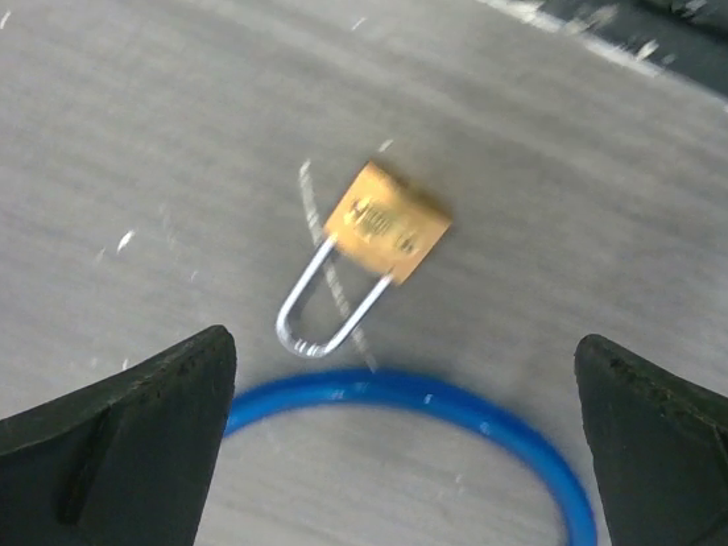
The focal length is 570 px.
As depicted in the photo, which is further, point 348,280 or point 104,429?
point 348,280

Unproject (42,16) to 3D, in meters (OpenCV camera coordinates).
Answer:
(-0.091, -0.073, 0.169)

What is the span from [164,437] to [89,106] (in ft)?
0.38

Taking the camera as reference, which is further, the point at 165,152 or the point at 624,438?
the point at 165,152

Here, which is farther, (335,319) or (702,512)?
(335,319)

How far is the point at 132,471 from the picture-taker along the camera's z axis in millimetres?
97

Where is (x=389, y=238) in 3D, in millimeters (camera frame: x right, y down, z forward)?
(8, -10, 165)

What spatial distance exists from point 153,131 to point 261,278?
0.186 ft

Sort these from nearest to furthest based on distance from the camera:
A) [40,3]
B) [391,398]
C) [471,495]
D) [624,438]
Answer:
[624,438]
[40,3]
[391,398]
[471,495]

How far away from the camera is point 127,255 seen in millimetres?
205

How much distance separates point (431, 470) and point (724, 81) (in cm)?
16.7

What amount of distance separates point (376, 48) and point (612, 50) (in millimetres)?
60

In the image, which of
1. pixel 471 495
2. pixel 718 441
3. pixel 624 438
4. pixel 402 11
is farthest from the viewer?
pixel 471 495

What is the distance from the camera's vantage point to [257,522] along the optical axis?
0.874ft

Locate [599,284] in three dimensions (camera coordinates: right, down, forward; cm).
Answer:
(7.2, 0.3, 16.9)

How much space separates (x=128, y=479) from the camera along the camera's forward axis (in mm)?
96

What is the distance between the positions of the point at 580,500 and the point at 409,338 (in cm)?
9.1

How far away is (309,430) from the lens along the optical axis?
0.23m

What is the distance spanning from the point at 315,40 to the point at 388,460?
0.16 metres

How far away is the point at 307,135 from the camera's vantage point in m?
0.17

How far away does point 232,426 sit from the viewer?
0.22 meters

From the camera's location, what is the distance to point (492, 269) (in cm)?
17.5

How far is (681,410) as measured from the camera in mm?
87
